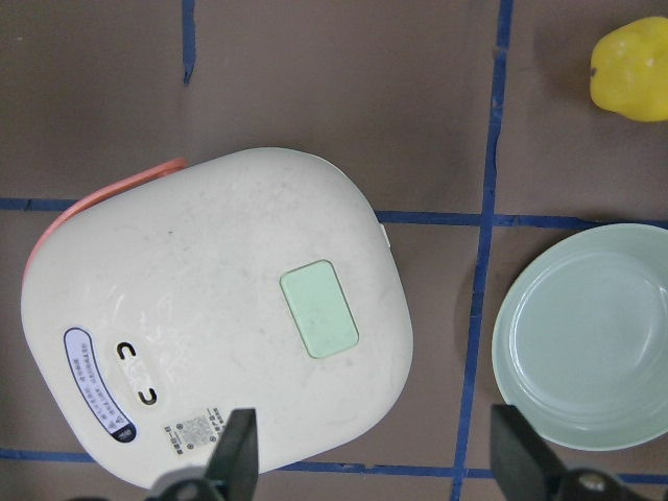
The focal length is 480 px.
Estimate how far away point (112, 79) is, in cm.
38.5
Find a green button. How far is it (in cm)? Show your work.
Position in the image: (311, 287)
Edge pixels: (303, 266), (335, 352)
Span in the image = sqrt((335 - 303)**2 + (352 - 266)**2) = 92 px
True span ~ 4.5 cm
Distance = focal length * true span / span in the image = 480 * 4.5 / 92 = 23.5 cm
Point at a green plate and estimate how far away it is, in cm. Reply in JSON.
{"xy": [580, 347], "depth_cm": 42.5}
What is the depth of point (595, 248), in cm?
39.9
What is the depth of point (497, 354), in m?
0.409
